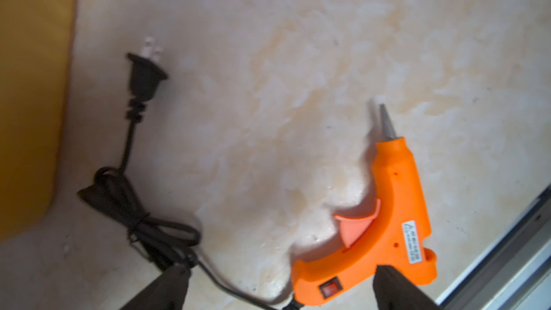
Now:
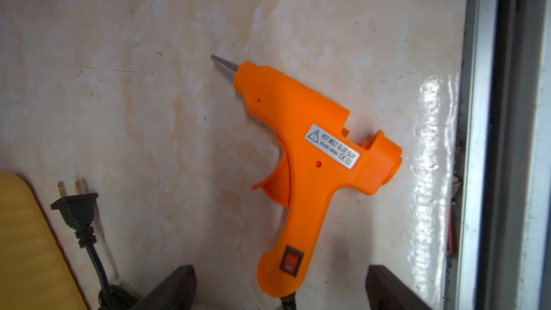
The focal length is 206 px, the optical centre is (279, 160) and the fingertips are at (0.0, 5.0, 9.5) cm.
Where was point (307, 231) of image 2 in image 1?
[355, 277]
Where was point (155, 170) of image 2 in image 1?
[251, 119]
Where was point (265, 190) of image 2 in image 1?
[335, 220]
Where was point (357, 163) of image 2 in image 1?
[416, 264]
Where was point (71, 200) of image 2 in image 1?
[152, 67]
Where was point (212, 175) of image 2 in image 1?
[298, 170]
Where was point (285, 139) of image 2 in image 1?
[389, 212]
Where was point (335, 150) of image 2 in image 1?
[411, 246]
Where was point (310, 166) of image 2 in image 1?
[390, 242]
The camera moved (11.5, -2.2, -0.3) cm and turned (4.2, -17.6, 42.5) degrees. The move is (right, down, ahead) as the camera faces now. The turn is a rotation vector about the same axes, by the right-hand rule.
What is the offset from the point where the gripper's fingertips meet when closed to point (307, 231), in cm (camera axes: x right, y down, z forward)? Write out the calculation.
In image 1: (355, 277)
Lens distortion: small
Without the rotation = (355, 277) rotated by (-4.2, 17.6, -42.5) degrees = (530, 194)
Shift in x = 530 - 307 = 223 px
Pixels from centre = 530 - 279 = 251 px
Depth = (focal length · move right - pixels from centre · move ahead) / shift = (206 · 11.5 - 251 · (-0.3)) / 223 = (2369 - (-75.3)) / 223 = 2444.3 / 223 = 11.0 cm
Right of the camera ≈ 1.5 cm
Down from the camera ≈ 3.6 cm
From the fingertips = (right, down, depth) - fingertips = (1.5, 3.6, 11.0) - (0.0, 5.0, 9.5) = (1.5, -1.4, 1.5) cm
Between the fingers? no
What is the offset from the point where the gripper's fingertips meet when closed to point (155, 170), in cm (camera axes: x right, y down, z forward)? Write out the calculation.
In image 1: (251, 119)
Lens distortion: small
Without the rotation = (251, 119) rotated by (-4.2, 17.6, -42.5) degrees = (294, 140)
Shift in x = 294 - 155 = 139 px
Pixels from centre = 294 - 279 = 15 px
Depth = (focal length · move right - pixels from centre · move ahead) / shift = (206 · 11.5 - 15 · (-0.3)) / 139 = (2369 - (-4.5)) / 139 = 2373.5 / 139 = 17.1 cm
Right of the camera = (x - centre x) · depth / focal length = (155 - 279) · 17.1 / 206 = -10.3 cm
Down from the camera = (y - centre y) · depth / focal length = (170 - 160) · 17.1 / 206 = 0.8 cm
From the fingertips = (right, down, depth) - fingertips = (-10.3, 0.8, 17.1) - (0.0, 5.0, 9.5) = (-10.3, -4.2, 7.6) cm
Between the fingers? no
